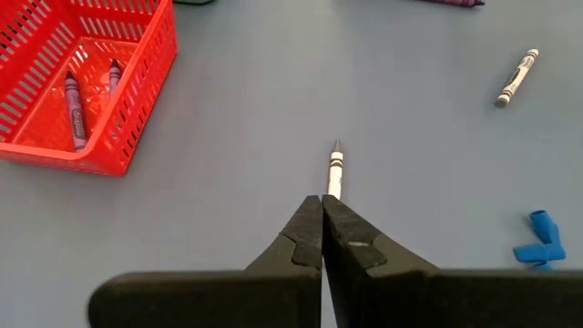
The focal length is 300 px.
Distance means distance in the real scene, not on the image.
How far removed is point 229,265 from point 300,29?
0.719 feet

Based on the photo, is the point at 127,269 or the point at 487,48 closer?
the point at 127,269

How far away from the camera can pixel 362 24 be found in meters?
0.29

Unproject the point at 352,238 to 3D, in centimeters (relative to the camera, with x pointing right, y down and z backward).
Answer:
(1.5, 1.8, -7.2)

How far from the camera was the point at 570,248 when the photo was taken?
19.5 cm

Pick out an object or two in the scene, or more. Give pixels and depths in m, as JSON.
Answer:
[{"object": "grey-white crayon", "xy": [333, 170], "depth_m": 0.207}]

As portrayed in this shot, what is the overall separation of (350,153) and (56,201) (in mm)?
207

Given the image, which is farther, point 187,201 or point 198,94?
point 198,94

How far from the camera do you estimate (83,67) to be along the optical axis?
0.24 meters

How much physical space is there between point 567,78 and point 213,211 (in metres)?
0.33

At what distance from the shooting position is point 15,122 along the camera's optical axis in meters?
0.21

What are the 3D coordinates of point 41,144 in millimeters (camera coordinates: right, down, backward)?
(-178, -13, -210)

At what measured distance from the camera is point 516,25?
11.62 inches

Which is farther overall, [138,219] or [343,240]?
[138,219]

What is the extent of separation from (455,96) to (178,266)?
9.95 inches

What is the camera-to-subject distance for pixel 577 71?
268 mm

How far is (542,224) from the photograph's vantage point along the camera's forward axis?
7.60 inches

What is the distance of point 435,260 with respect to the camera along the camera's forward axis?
0.19 metres
